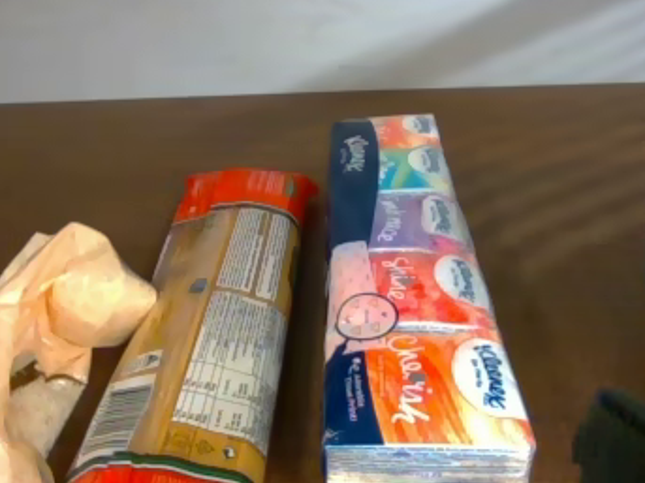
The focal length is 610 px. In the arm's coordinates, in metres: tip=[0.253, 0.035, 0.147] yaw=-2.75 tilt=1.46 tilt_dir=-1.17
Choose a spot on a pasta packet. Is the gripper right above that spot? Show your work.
Pasta packet: pixel (213, 348)
Going straight down, the gripper lands: below the picture
Error right in the picture ~ -0.041 m
Error up in the picture ~ 0.144 m
Picture right, in the arm's axes = (cos(yaw), sin(yaw)) = (cos(-2.75), sin(-2.75)) = (-0.924, -0.382)
Picture up, in the arm's axes = (-sin(yaw), cos(yaw)) = (0.382, -0.924)
Move = error right * picture right + error up * picture up = -0.041 * (-0.924, -0.382) + 0.144 * (0.382, -0.924) = (0.093, -0.117) m
Goal = tip + move = (0.253, 0.035) + (0.093, -0.117) = (0.346, -0.082) m
Length of the move = sqrt(0.093**2 + (-0.117)**2) = 0.149 m
Lined up (within 0.02 m)? 0.149 >= 0.02, so no
